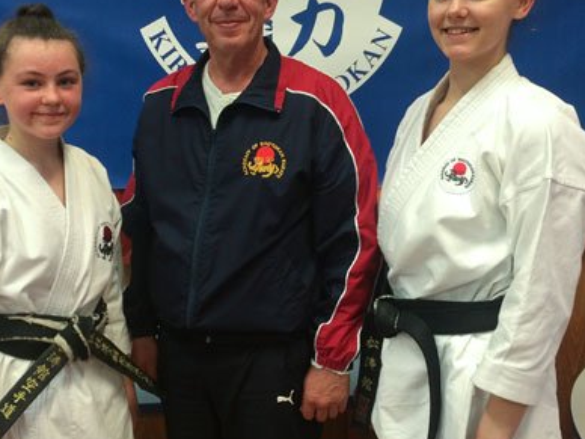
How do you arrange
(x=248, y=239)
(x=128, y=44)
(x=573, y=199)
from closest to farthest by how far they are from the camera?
1. (x=573, y=199)
2. (x=248, y=239)
3. (x=128, y=44)

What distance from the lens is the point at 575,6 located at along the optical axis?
7.56 feet

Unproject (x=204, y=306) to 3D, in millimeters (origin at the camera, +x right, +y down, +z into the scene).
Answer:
(-225, 222, 1650)

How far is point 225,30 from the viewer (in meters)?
1.62

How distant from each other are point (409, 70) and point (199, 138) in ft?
3.06

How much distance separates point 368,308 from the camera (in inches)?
67.8

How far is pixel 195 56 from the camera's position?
2186 mm

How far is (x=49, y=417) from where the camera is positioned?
146cm

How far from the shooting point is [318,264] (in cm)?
174

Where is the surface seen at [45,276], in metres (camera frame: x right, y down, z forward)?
(-0.56, 0.13, 1.45)

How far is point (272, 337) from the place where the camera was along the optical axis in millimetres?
1685

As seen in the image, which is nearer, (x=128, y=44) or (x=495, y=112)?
(x=495, y=112)

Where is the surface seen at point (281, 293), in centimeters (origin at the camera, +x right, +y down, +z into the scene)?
(-3, 19, 166)

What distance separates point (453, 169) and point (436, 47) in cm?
104

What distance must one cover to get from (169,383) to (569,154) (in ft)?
3.79

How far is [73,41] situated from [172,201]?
1.52 feet

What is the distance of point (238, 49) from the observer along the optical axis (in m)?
1.65

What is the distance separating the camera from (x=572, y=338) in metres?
2.67

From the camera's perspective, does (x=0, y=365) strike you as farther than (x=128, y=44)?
No

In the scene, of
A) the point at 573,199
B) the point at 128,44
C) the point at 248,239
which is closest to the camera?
the point at 573,199

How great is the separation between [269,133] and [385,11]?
0.85m

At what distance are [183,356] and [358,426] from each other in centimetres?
49

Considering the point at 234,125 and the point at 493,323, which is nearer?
the point at 493,323
